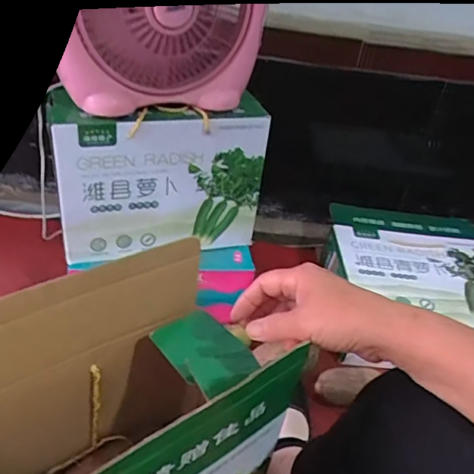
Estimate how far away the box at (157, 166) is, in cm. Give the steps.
Endpoints: (54, 173), (262, 173)
True size ≈ 36.6 cm
Apparent size = 262 - 54 = 208 px
Focal length ≈ 500 px
Distance = focal length × true size / apparent size = 500 × 36.6 / 208 = 88.0 cm
